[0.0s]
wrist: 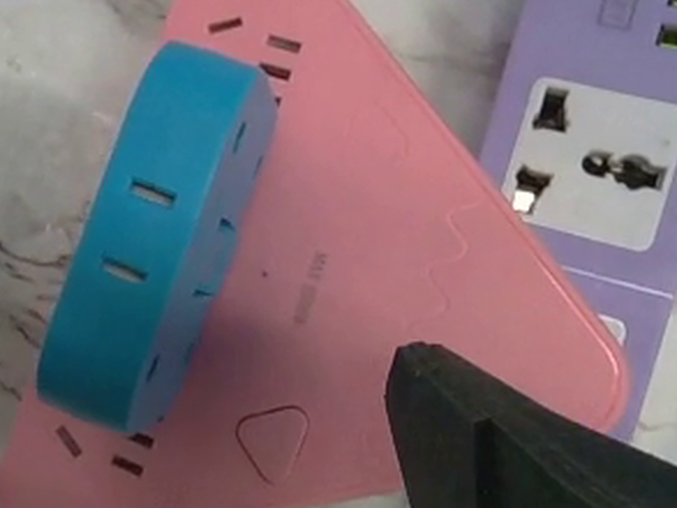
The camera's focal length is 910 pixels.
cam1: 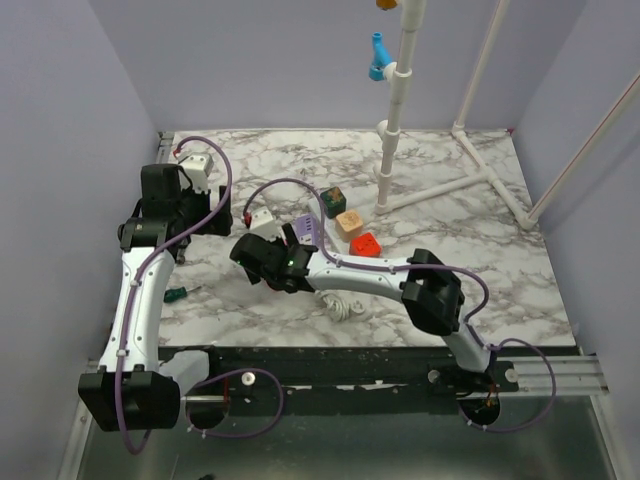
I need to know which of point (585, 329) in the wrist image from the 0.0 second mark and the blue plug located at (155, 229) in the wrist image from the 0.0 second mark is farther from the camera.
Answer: point (585, 329) in the wrist image from the 0.0 second mark
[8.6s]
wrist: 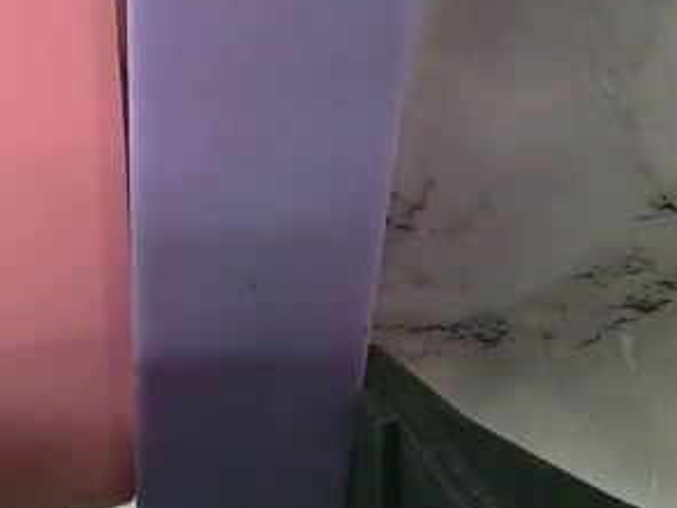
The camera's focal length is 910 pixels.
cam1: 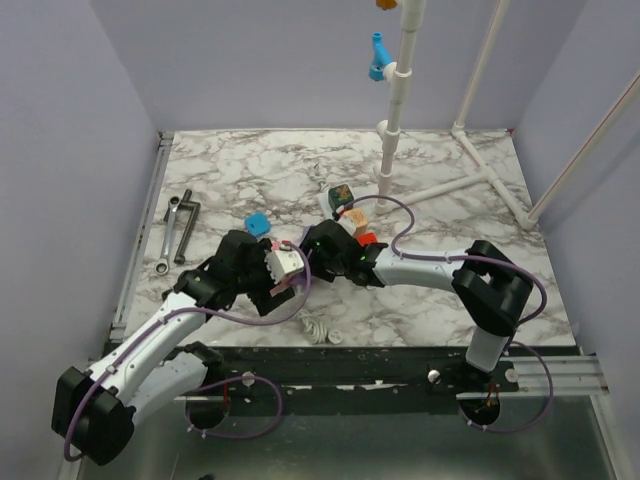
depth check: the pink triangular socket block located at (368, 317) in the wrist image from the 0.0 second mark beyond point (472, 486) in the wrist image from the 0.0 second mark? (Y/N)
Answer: Y.
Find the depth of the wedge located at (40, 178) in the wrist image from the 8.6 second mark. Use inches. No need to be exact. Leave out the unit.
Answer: 6
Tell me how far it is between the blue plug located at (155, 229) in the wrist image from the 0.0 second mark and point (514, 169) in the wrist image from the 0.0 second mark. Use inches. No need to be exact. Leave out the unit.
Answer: 4
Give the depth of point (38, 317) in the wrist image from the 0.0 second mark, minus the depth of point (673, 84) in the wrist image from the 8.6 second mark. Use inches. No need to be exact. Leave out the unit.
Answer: 3
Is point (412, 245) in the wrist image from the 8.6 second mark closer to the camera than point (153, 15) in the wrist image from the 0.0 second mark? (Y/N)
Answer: Y.
